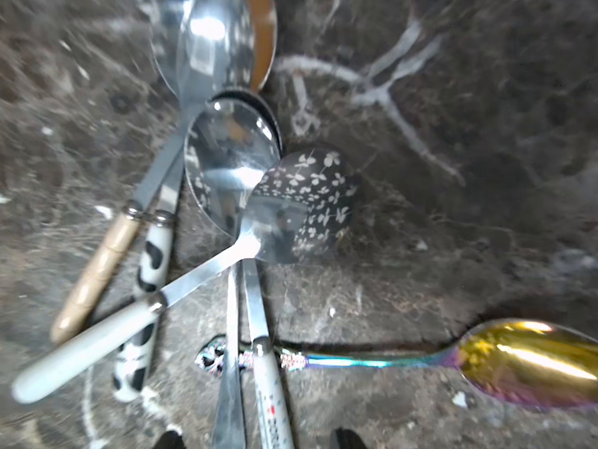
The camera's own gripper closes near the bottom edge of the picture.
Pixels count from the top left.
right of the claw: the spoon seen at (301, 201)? yes
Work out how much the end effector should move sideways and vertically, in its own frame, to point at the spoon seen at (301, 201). You'd move 18 mm right and 41 mm up.
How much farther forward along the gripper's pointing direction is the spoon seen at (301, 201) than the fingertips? 70 mm more.
